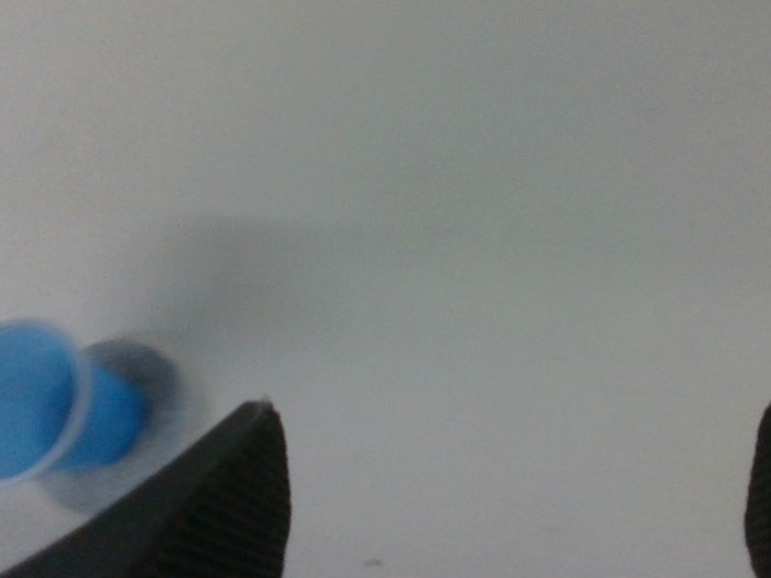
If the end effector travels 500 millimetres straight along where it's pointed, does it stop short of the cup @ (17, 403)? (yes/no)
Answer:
No.
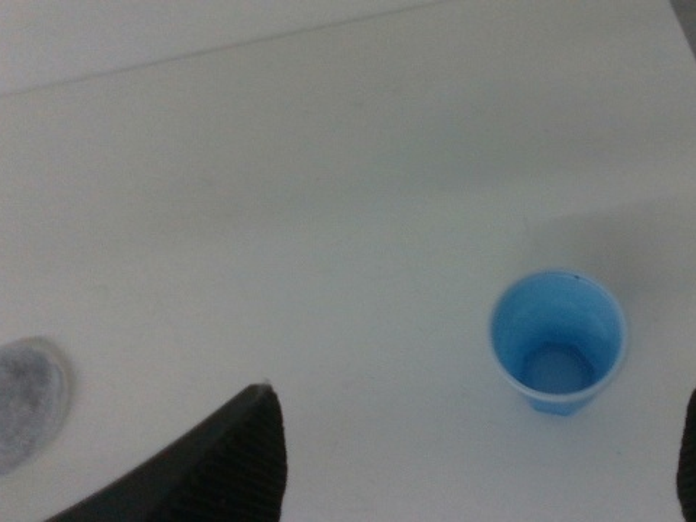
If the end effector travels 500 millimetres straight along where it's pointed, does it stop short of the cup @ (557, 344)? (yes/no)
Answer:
No.
